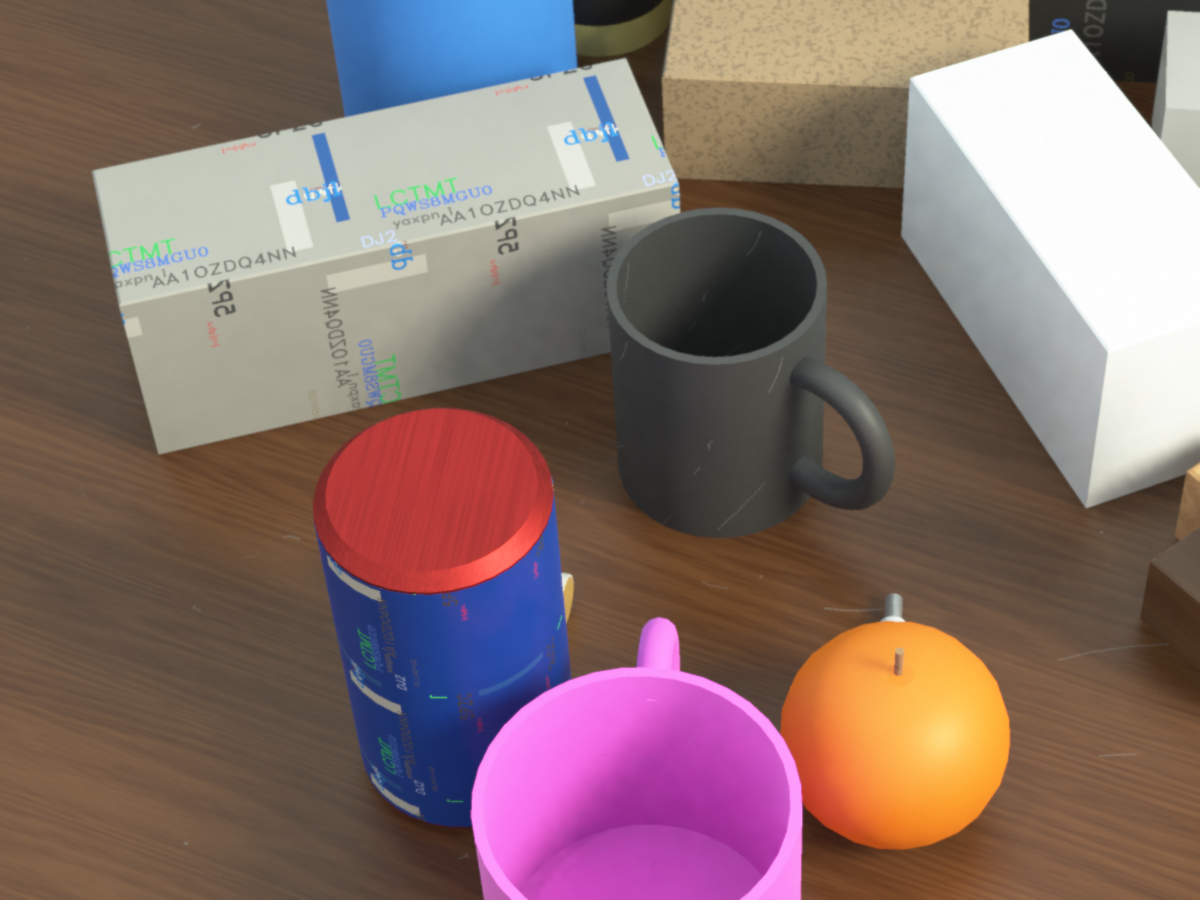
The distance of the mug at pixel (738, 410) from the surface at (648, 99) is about 22.6 centimetres.
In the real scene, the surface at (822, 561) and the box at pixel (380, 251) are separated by 17.4 centimetres, point to point.
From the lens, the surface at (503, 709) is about 74.0 centimetres away.
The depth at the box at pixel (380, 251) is 84.6 centimetres.
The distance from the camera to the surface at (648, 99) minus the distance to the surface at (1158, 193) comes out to 15.5 centimetres.
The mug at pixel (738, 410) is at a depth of 80.7 centimetres.
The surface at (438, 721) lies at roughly 73.8 centimetres from the camera.
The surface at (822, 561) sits 84.5 centimetres from the camera.
